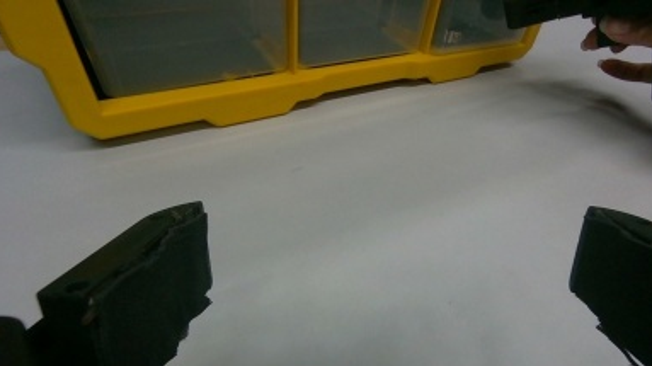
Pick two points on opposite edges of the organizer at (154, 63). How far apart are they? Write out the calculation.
Real span ≈ 32.3 cm
Opposite edges: (41, 69), (479, 69)
Span in the image = 479 - 41 = 438 px
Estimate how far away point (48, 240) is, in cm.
16.8
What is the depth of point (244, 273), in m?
0.17
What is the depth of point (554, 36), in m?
0.47
